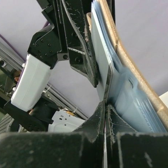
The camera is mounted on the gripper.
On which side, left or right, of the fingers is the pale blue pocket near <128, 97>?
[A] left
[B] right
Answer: [B] right
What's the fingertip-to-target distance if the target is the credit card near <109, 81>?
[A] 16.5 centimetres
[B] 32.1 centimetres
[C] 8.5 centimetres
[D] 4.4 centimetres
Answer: [D] 4.4 centimetres
